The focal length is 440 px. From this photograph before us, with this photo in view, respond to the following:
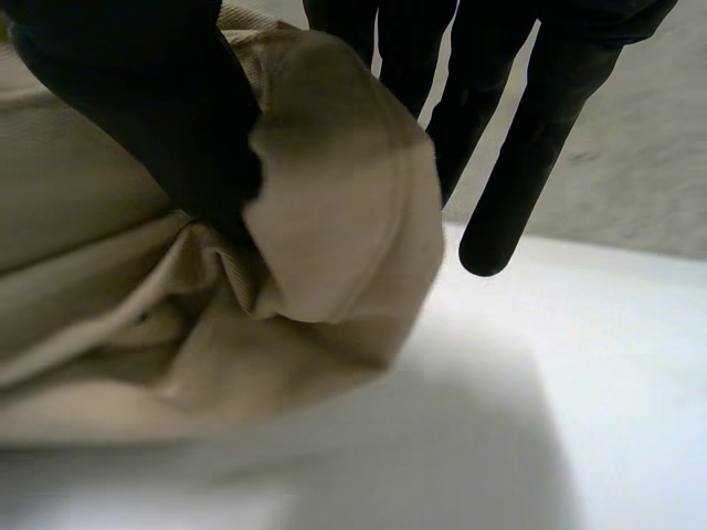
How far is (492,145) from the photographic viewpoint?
1.865 ft

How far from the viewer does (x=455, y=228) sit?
60.0 centimetres

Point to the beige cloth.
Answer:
(331, 211)
